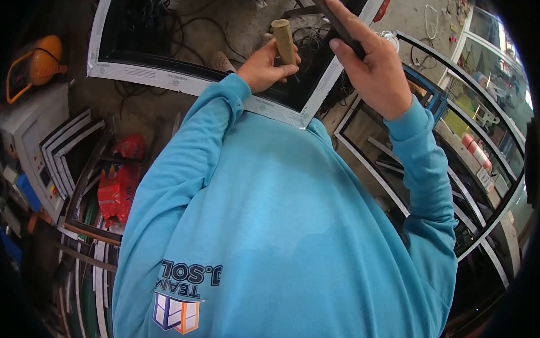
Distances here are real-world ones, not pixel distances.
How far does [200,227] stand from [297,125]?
337mm

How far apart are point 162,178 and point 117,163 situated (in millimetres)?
1202

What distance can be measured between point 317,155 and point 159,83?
1.104ft

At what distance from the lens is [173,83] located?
293mm

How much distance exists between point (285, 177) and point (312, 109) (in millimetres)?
251

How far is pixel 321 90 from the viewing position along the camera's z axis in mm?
376

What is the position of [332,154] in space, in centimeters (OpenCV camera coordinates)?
(11.9, -2.7, 32.4)

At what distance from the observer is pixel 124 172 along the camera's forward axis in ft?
3.239

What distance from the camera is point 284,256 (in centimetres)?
16.5

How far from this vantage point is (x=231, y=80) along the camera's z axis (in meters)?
0.265

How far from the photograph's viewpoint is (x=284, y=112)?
1.323ft

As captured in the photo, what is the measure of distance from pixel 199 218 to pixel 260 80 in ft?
0.757

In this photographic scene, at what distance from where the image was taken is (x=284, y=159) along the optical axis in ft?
0.821

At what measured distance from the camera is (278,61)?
29.5cm

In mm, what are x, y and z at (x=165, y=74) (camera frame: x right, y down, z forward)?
(-211, -189, 277)

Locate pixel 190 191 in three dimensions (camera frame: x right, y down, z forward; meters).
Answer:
(-0.120, 0.034, 0.252)

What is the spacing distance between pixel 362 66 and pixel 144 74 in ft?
1.277

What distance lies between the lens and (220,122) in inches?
10.37
